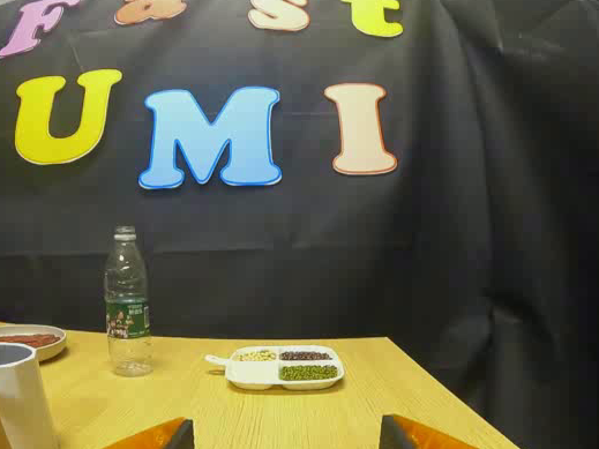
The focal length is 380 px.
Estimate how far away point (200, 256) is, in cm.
83.8
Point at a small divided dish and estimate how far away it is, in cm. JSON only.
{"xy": [249, 373], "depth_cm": 44.1}
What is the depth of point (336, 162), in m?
0.830
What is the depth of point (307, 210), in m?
0.841
